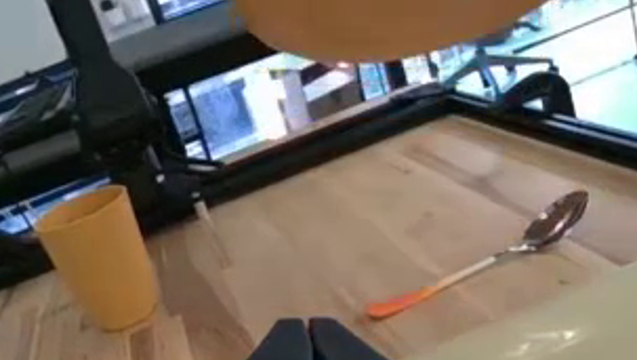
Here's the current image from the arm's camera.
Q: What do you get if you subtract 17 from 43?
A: 26
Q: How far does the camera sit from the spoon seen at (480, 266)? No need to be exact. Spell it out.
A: nineteen inches
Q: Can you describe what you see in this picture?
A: A metal spoon with an orange handle and an orange cup are on a light wooden surface, with a rounded orange object at the top, the dark tips of a gripper at the bottom, and a bright room behind.
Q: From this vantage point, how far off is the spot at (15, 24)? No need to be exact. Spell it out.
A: one hundred nineteen inches
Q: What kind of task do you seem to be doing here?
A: Handling objects on a tabletop
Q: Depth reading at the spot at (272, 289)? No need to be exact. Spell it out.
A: twenty-one inches
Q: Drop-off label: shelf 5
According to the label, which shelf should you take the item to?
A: Shelf 5
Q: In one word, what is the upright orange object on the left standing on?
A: Table
